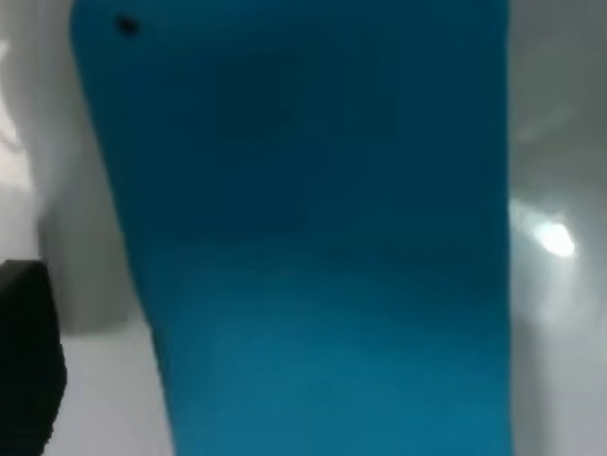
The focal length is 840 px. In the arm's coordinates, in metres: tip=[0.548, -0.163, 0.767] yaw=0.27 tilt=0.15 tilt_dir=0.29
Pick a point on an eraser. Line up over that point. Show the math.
Eraser: at (298, 190)
Where the gripper would land: (425, 340)
Offset right in the picture ≈ -0.016 m
Offset up in the picture ≈ 0.024 m
Picture right, in the arm's axes = (cos(yaw), sin(yaw)) = (cos(0.27), sin(0.27)) = (0.964, 0.267)
Picture up, in the arm's axes = (-sin(yaw), cos(yaw)) = (-0.267, 0.964)
Move = offset right × picture right + offset up × picture up = -0.016 × (0.964, 0.267) + 0.024 × (-0.267, 0.964) = (-0.022, 0.019) m
New position = tip + move = (0.548, -0.163) + (-0.022, 0.019) = (0.526, -0.144) m
Length of the move = √((-0.022)² + 0.019²) = 0.029 m
Lined up to begin with (within 0.02 m)? 0.029 ≥ 0.02, so no
